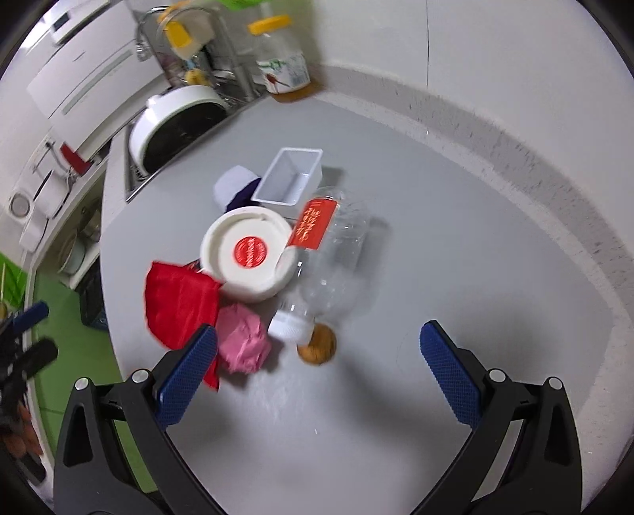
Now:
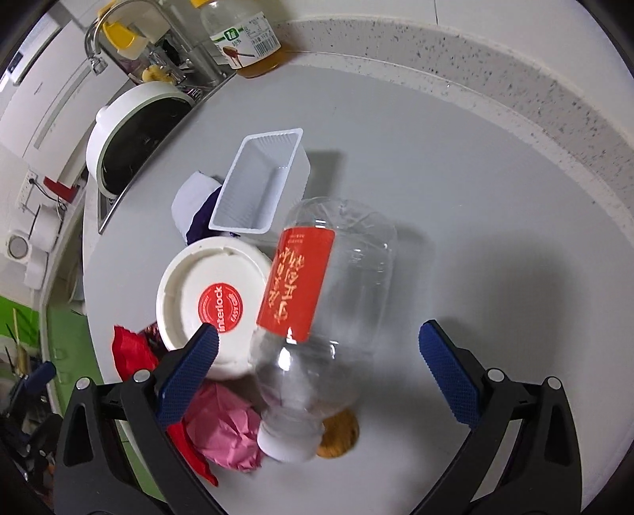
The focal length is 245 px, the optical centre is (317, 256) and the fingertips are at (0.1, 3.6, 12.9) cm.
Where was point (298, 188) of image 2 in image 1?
[313, 187]
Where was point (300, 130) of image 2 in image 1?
[320, 151]
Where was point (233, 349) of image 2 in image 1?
[256, 278]
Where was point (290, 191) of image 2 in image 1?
[309, 188]
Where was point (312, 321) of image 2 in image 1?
[319, 246]
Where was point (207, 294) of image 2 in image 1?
[241, 242]
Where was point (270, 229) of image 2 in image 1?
[295, 205]
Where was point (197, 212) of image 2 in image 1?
[239, 191]
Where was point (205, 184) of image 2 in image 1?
[246, 174]
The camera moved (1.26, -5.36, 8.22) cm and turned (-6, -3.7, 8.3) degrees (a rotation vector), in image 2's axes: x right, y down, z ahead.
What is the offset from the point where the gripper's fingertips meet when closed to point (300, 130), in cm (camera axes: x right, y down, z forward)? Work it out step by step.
Same point in image 1: (320, 151)
Lens distortion: too large to triangulate
Depth ≈ 15.0 cm
Right of the camera ≈ -1.2 cm
Down from the camera ≈ -8.5 cm
From the fingertips = (right, down, depth) - fingertips = (-1.2, -8.5, 15.0) - (0.1, 3.6, 12.9) = (-1.3, -12.1, 2.1) cm
If I closed now, would that point be between the fingertips? no
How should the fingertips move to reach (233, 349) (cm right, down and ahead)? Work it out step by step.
Same point in image 1: (256, 278)
Lens distortion: too large to triangulate
Depth ≈ 14.0 cm
Right of the camera ≈ -5.2 cm
Down from the camera ≈ 5.8 cm
From the fingertips = (right, down, depth) - fingertips = (-5.2, 5.8, 14.0) - (0.1, 3.6, 12.9) = (-5.3, 2.2, 1.1) cm
If I closed now, would that point be between the fingertips? no
